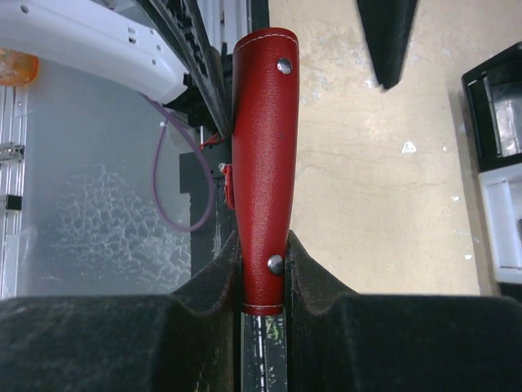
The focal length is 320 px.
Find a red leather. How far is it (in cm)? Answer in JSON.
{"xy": [265, 95], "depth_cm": 11.7}
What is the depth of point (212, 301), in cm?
7.0
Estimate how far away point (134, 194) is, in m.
0.553
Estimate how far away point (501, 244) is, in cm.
34.0
